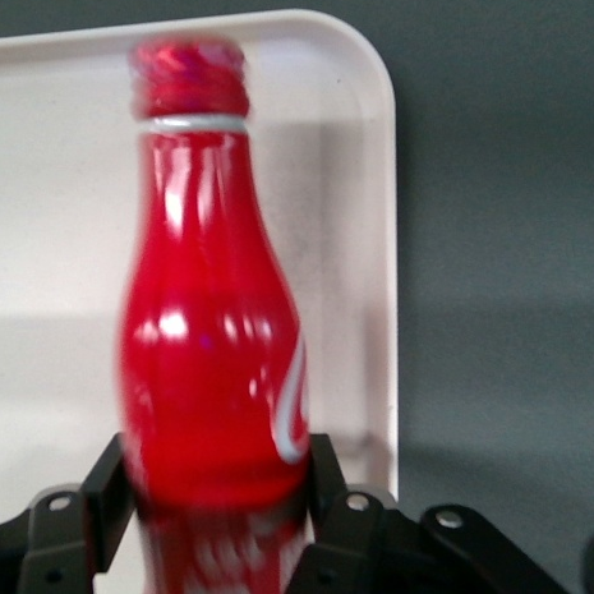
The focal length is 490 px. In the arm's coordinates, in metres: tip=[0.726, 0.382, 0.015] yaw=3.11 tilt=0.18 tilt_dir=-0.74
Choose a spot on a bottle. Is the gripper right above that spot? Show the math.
Bottle: at (210, 351)
Going straight down, the gripper lands at: (215, 457)
Gap right in the picture ≈ 0.007 m
Gap up in the picture ≈ 0.038 m
Picture right, in the arm's axes = (cos(yaw), sin(yaw)) = (cos(3.11), sin(3.11)) = (-1.000, 0.032)
Picture up, in the arm's axes = (-sin(yaw), cos(yaw)) = (-0.032, -1.000)
Move = gap right · picture right + gap up · picture up = 0.007 · (-1.000, 0.032) + 0.038 · (-0.032, -1.000) = (-0.008, -0.038) m
New position = tip + move = (0.726, 0.382) + (-0.008, -0.038) = (0.718, 0.344) m
Distance to move = √((-0.008)² + (-0.038)²) = 0.039 m
Lined up (within 0.02 m)? 0.039 ≥ 0.02, so no
